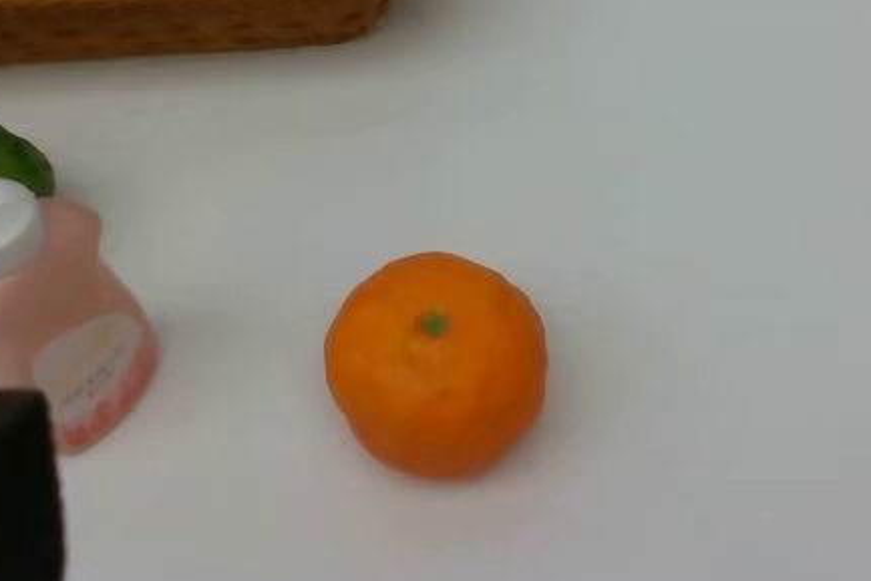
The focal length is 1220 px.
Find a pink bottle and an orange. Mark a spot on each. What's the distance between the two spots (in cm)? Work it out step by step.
Pink bottle: at (53, 318), depth ≈ 37.7 cm
Orange: at (437, 344), depth ≈ 37.8 cm
Gap in the image plane ≈ 11.8 cm
Depth gap = 37.8 − 37.7 = 0.1 cm
Distance = √(gap in the image plane² + depth gap²) = √(11.8² + 0.1²) = 11.8 cm
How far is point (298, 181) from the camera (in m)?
0.490
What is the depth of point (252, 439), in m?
0.415
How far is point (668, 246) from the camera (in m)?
0.461
